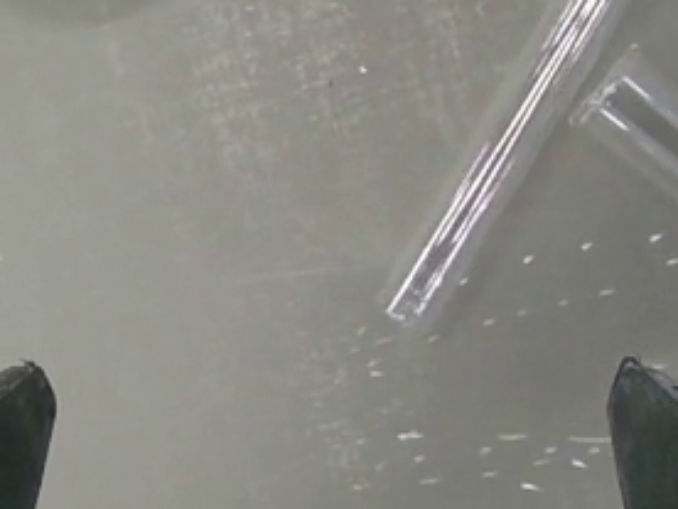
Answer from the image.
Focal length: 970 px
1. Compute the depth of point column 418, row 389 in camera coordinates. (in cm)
24.5 cm.
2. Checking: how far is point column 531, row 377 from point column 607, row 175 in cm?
5.3 cm.
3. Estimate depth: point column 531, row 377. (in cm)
23.8 cm.
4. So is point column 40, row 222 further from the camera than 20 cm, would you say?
Yes.
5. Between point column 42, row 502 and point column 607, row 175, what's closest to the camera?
Point column 607, row 175.
